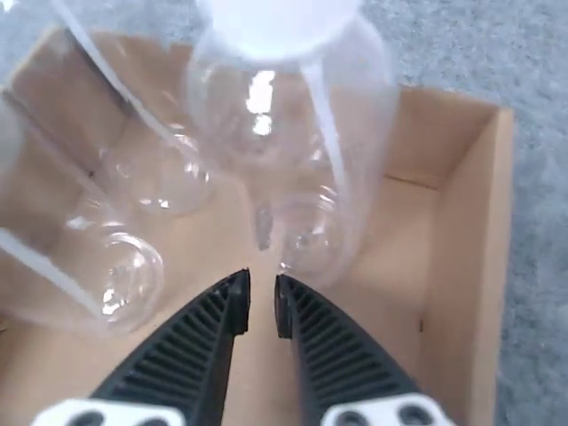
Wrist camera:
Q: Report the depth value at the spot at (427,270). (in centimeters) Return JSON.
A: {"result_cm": 16.2}
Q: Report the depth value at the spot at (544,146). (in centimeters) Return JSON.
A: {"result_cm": 18.8}
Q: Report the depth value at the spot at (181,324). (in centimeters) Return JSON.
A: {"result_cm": 10.0}
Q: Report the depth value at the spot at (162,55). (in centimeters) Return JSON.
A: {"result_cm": 15.7}
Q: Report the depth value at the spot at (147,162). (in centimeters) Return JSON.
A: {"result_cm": 19.1}
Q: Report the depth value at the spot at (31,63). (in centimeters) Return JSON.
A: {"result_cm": 14.4}
